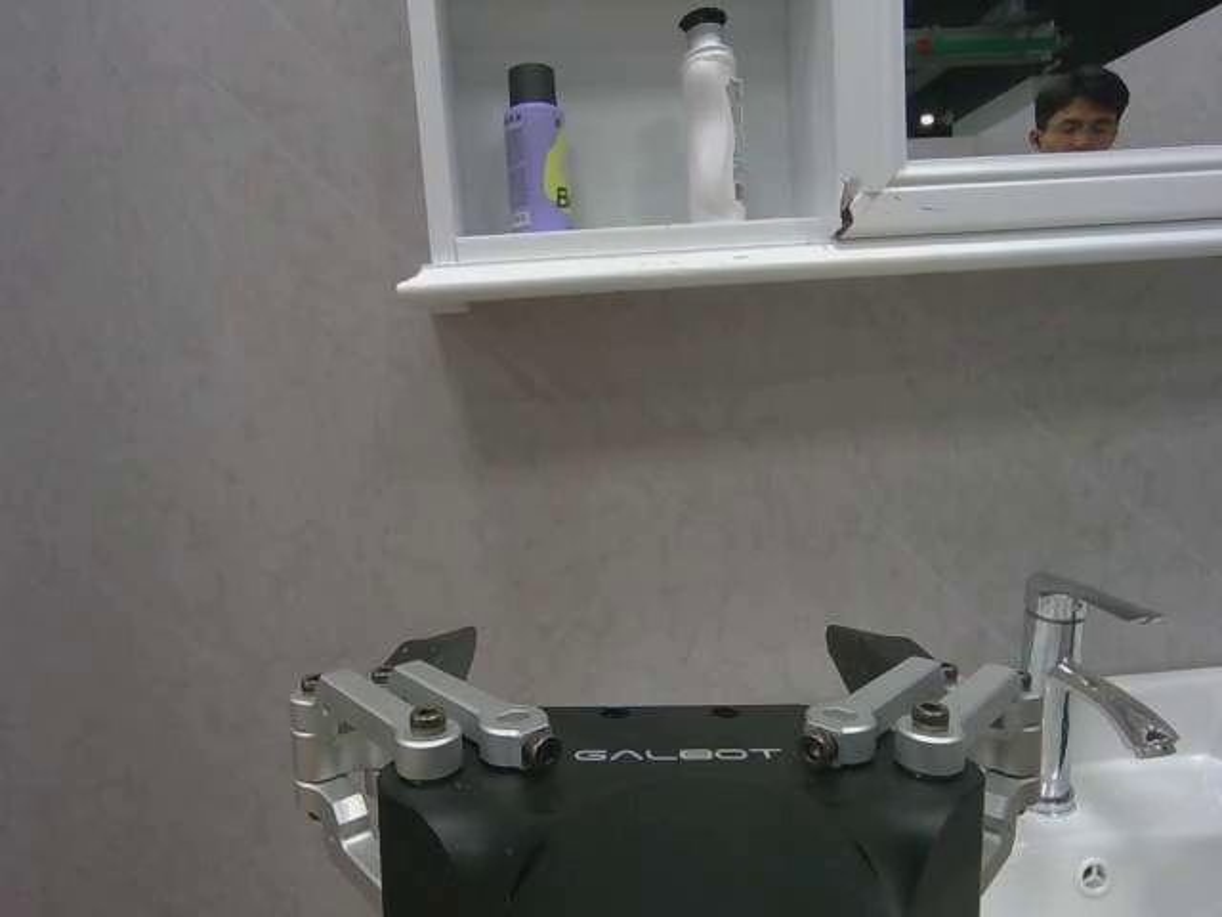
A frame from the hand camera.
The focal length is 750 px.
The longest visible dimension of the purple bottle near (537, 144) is 11.5 cm.
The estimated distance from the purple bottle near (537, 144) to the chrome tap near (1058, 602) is 51.2 cm.
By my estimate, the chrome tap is 56.4 cm from the camera.
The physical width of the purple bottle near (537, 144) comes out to 4.2 cm.
